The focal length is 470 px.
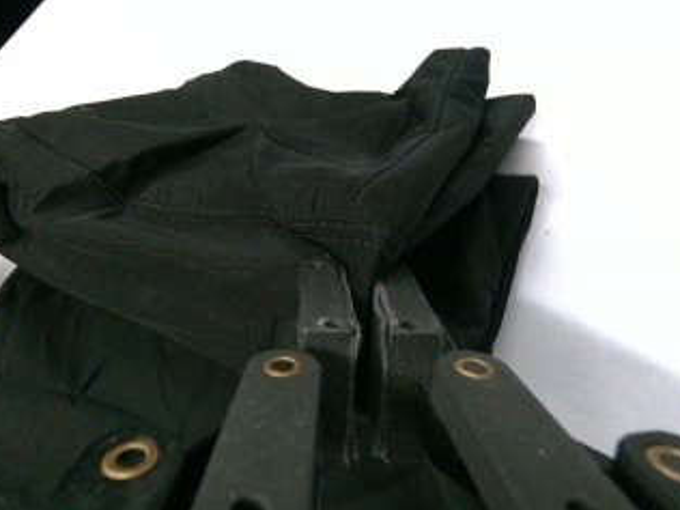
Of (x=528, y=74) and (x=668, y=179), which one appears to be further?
(x=528, y=74)

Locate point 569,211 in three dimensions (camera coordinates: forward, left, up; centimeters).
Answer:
(14.5, -6.8, 1.3)

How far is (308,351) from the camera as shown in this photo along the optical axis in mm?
77

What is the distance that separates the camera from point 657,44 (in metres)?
0.160

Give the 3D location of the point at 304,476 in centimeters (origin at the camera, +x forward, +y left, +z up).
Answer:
(4.8, 0.4, -2.3)

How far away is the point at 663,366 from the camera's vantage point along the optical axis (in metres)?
0.117

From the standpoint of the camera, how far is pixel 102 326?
0.200 m

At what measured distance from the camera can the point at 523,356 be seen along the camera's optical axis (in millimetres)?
130

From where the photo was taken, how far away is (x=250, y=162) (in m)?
0.140

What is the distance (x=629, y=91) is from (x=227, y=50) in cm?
21.4

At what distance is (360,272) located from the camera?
102 mm

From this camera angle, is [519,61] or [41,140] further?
[519,61]

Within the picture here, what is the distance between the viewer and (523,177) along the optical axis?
0.488 feet

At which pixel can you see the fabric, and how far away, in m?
(224,181), 0.137 m

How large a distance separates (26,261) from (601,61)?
0.214 metres

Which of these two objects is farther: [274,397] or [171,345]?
[171,345]

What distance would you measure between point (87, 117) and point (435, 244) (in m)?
0.127

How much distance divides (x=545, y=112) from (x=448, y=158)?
67 mm
